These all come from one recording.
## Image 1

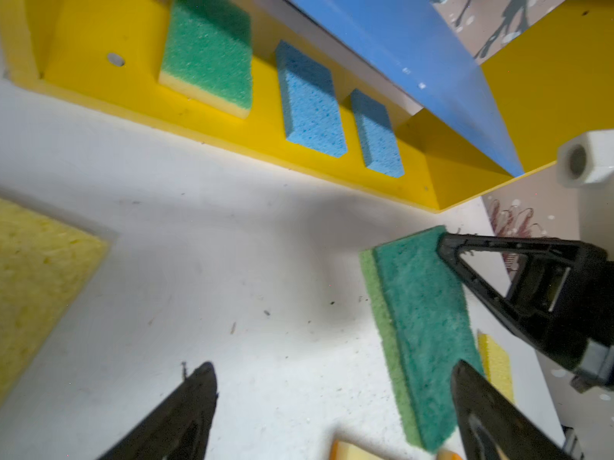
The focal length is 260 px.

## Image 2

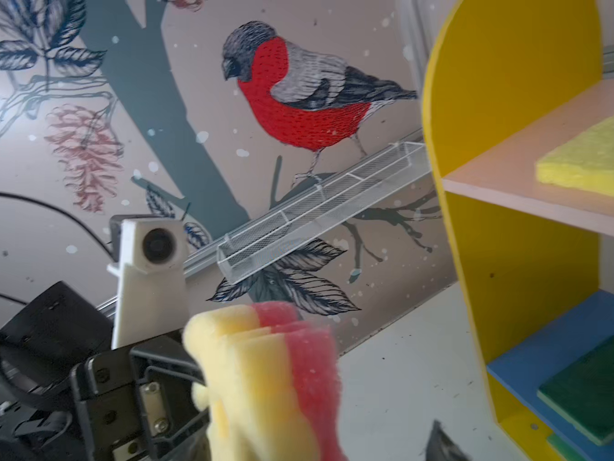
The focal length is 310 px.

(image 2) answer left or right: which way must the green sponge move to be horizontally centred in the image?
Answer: Left.
